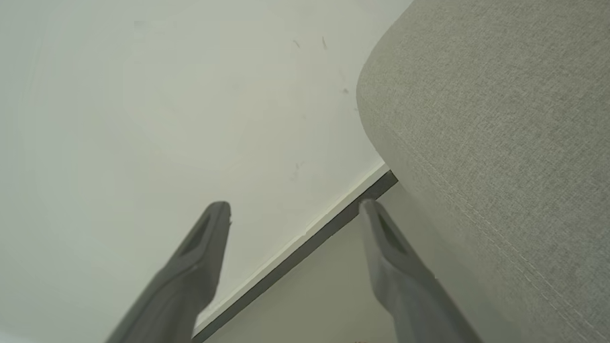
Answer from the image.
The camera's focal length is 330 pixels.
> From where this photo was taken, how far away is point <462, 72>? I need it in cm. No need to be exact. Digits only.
28
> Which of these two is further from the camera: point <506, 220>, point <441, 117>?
point <441, 117>
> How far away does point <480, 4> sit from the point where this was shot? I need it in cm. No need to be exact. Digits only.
30
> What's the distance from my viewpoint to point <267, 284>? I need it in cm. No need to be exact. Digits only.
87
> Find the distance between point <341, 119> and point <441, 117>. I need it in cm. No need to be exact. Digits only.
39
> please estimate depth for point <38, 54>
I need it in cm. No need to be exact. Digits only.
53
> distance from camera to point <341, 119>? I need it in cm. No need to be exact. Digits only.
66
